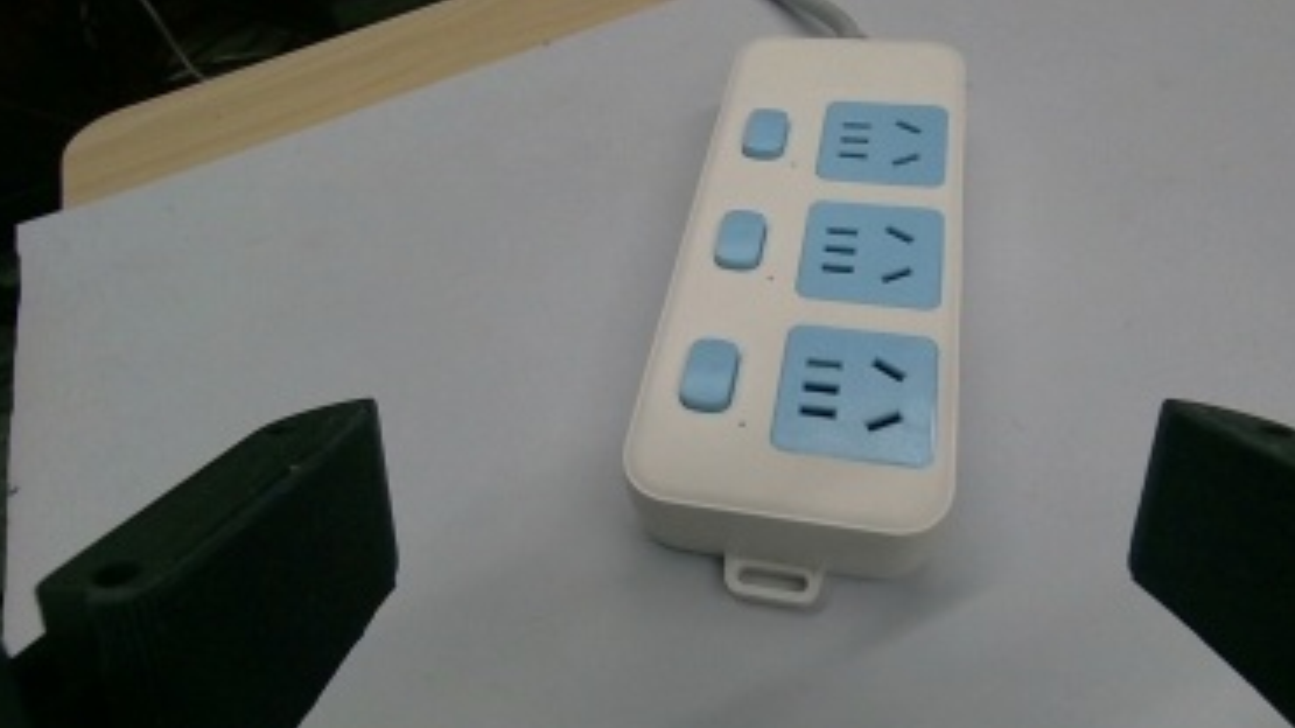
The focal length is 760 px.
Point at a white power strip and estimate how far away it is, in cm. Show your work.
Position in the image: (803, 320)
Edges: (662, 318), (956, 325)
Apparent size = √((956 - 662)² + (325 - 318)²) = 294 px
Actual size ≈ 6.9 cm
Distance from the camera = focal length · actual size / apparent size = 760 · 6.9 / 294 = 17.8 cm
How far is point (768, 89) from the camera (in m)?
0.227
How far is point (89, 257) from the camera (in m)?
0.260
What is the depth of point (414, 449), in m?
0.205
